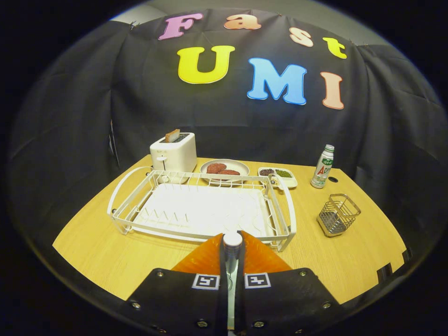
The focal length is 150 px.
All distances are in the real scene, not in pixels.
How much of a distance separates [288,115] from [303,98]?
169 millimetres

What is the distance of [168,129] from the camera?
788mm

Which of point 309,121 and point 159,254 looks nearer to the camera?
point 159,254

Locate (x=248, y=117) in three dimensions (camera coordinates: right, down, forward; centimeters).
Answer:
(12.7, -31.0, 77.0)

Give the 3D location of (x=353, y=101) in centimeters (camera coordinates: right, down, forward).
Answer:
(85.8, -53.4, 65.5)

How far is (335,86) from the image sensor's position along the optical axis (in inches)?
25.45

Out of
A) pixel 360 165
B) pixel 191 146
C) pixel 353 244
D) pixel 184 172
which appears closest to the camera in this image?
pixel 353 244

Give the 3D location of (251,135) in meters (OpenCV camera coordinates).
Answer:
(0.150, -0.206, 0.810)

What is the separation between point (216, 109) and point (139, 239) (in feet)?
2.411

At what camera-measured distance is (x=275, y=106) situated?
740 mm

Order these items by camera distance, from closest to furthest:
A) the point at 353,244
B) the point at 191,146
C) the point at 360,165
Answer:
the point at 353,244, the point at 191,146, the point at 360,165

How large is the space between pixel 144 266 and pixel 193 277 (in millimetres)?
260

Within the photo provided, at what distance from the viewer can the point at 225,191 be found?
0.493 meters

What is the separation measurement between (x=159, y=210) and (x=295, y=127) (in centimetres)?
81.3

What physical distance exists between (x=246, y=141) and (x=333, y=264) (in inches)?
29.66

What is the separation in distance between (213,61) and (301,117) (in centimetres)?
61.7

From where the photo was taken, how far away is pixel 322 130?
2.553 ft

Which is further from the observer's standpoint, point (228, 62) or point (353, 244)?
point (228, 62)

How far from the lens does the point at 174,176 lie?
0.502m

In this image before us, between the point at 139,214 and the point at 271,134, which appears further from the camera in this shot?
the point at 271,134

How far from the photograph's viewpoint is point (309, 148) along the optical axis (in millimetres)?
833

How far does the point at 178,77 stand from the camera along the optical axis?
0.668 meters

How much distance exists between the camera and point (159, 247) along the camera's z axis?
27.3 cm
